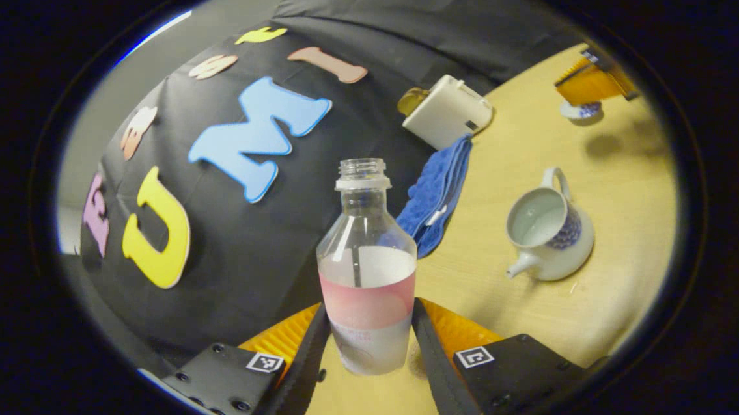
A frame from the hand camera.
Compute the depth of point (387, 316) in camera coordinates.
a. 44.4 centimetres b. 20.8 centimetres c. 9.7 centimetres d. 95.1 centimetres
c.
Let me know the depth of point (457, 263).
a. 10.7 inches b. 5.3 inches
a.
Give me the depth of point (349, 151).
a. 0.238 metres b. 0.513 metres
b.
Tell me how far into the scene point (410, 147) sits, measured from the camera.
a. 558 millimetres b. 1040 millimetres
a.
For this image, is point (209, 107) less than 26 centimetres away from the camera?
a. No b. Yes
a.
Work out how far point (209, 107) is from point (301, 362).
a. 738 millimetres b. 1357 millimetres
a.
